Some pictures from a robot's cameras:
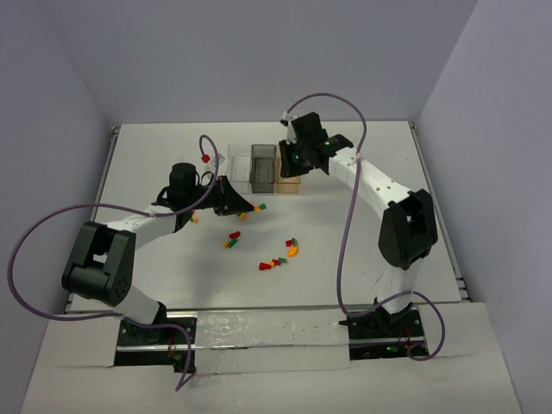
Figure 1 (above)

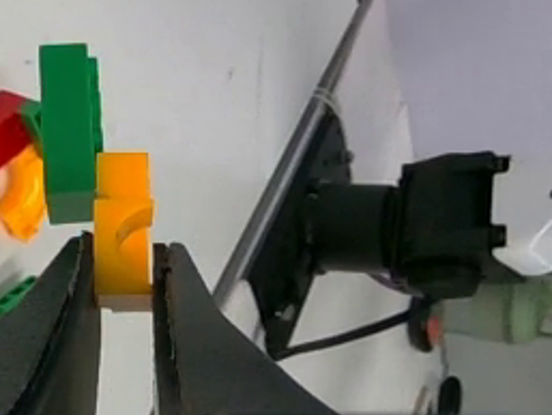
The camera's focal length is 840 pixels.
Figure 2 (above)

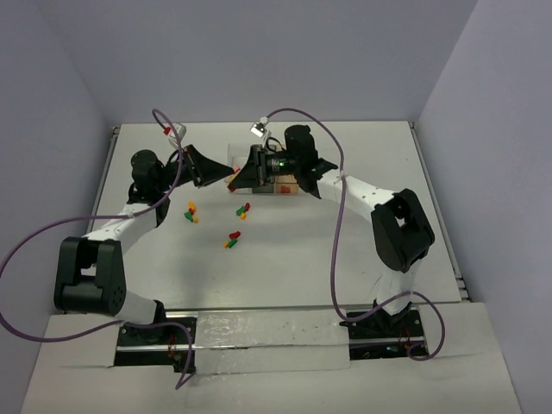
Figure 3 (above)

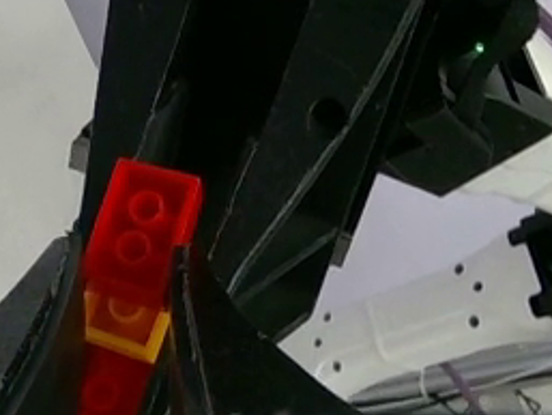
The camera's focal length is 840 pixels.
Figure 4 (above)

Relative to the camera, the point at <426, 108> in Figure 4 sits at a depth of 29.1 cm.
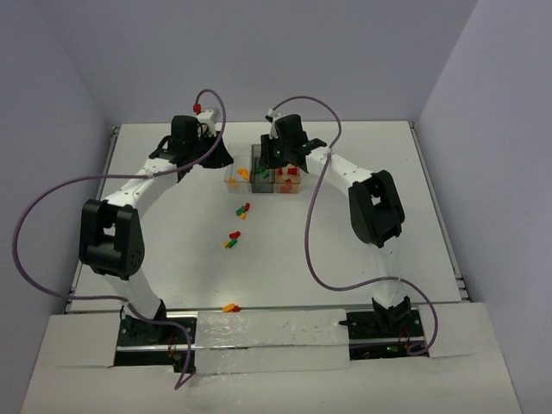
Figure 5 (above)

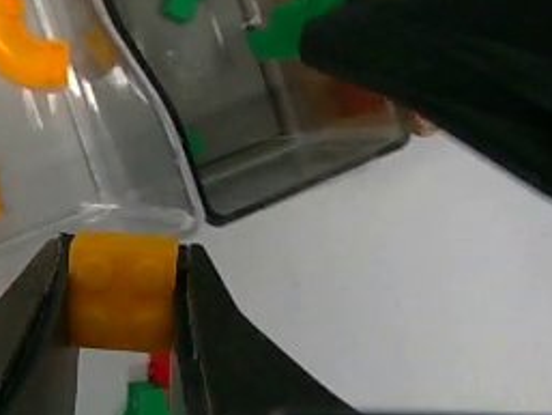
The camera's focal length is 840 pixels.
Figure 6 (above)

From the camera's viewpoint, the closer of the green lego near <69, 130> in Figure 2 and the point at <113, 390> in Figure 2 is the green lego near <69, 130> in Figure 2.
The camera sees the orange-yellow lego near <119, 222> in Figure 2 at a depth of 14.0 cm.
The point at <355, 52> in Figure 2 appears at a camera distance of 72.6 cm.
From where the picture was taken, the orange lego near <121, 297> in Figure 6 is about 11.2 cm away.
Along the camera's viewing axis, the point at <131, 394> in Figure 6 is 8.1 cm out.
